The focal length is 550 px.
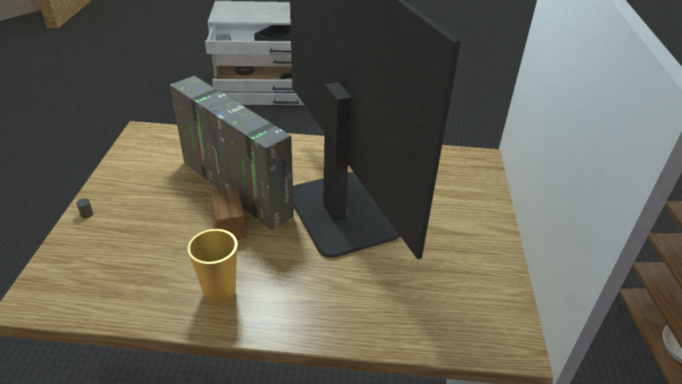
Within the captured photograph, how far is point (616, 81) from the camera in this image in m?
0.702

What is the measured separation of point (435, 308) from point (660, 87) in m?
0.495

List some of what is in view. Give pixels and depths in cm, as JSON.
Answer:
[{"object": "cup", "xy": [218, 272], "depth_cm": 86.9}, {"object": "cylinder", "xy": [84, 208], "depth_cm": 106.4}, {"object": "block", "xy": [229, 212], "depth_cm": 102.2}, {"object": "box", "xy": [235, 150], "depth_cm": 103.0}]

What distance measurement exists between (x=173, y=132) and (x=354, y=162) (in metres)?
0.547

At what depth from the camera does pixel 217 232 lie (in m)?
0.907

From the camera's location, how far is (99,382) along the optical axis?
1.748 m

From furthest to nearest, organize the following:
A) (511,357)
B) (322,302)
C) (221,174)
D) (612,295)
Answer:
1. (221,174)
2. (322,302)
3. (511,357)
4. (612,295)

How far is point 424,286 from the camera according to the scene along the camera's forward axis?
97.2cm

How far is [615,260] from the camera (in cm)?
66.7

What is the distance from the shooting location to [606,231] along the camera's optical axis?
69.8cm

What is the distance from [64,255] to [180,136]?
0.333m

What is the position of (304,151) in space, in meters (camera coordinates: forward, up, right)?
(1.277, 0.094, -0.085)

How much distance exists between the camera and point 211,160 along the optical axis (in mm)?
1123

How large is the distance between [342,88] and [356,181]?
0.943 ft

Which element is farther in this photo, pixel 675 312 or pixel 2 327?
pixel 675 312

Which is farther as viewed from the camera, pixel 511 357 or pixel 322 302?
pixel 322 302

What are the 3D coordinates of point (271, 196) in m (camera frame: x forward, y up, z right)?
(1.020, -0.009, -0.128)

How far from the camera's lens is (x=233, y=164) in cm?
106.1
